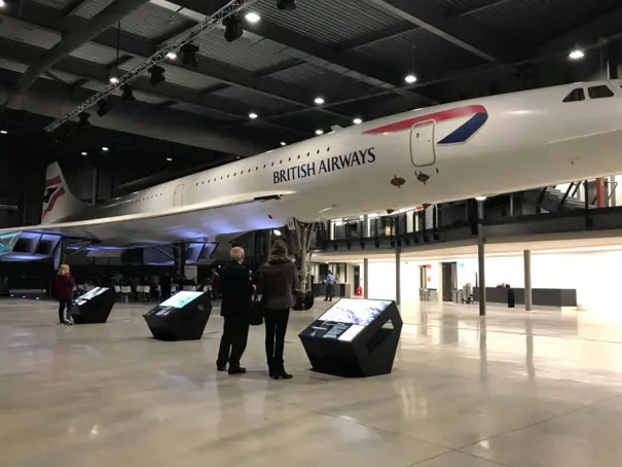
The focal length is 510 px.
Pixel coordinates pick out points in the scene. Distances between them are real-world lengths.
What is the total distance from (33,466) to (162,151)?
2655 centimetres

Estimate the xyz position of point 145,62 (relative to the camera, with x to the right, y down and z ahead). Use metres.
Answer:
(-4.52, -4.67, 14.00)

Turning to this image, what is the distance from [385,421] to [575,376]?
10.5 feet

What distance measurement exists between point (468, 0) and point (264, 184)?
21.5ft

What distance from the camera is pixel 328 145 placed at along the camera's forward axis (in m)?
11.3

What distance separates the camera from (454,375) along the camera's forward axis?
19.9 ft

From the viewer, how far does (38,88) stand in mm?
18180

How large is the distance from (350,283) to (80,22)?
26737mm

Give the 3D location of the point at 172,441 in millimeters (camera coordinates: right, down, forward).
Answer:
(-964, 1445, 3550)

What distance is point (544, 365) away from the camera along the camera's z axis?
6875 mm

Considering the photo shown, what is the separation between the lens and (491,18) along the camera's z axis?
43.6 ft

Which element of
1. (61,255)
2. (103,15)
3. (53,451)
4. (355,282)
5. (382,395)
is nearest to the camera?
(53,451)

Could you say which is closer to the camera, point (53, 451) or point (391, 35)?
point (53, 451)

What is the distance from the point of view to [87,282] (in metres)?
28.1

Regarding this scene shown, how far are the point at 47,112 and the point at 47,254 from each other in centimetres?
873

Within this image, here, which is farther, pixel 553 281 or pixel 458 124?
pixel 553 281

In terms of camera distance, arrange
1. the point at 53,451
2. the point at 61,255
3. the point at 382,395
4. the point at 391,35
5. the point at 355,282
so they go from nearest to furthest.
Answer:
the point at 53,451 < the point at 382,395 < the point at 391,35 < the point at 61,255 < the point at 355,282

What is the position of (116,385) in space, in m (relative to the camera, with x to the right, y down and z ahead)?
(-2.06, 1.60, 5.40)

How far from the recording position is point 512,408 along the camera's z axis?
4541 mm

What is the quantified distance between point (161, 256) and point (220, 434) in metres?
23.9

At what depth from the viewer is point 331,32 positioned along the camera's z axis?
1417 cm

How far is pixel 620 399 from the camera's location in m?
4.93

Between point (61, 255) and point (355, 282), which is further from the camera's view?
point (355, 282)
